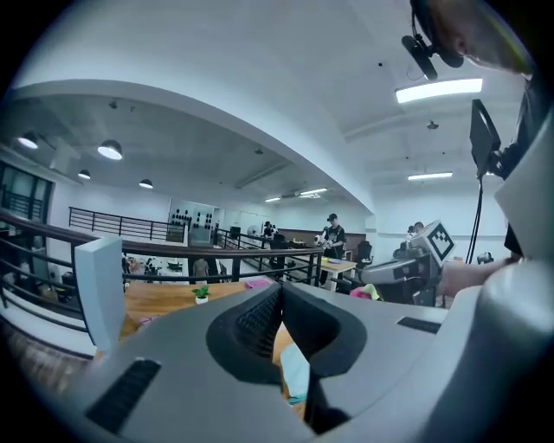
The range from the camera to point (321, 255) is 72.3 in.
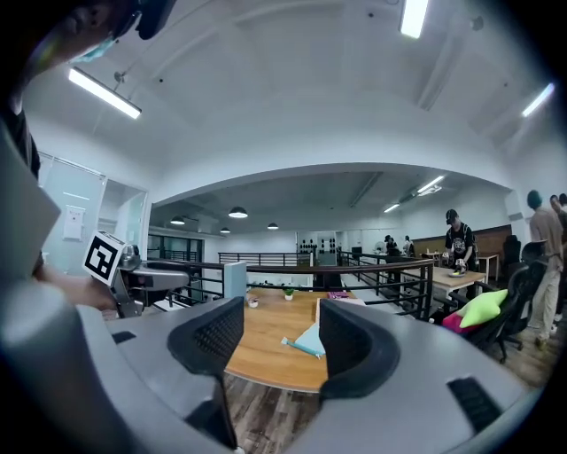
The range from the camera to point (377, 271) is 47.7 in.
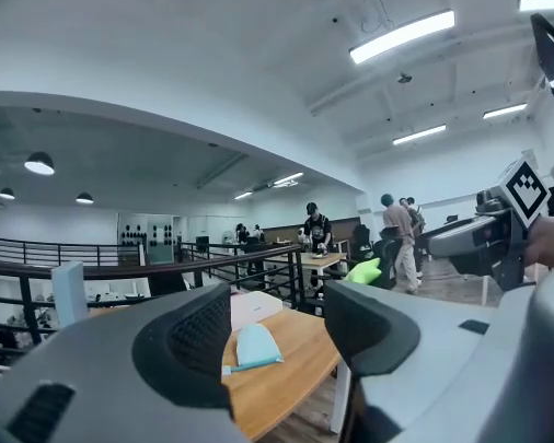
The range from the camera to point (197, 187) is 223.8 in.
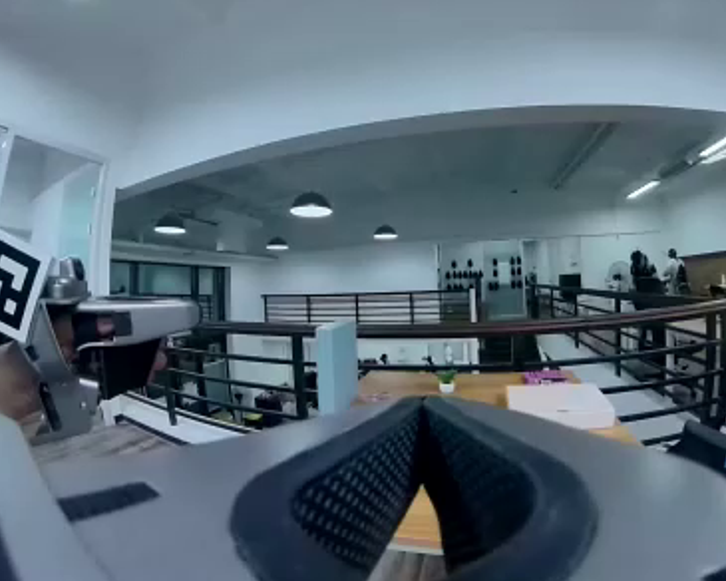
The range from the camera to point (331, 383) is 40.8 in.
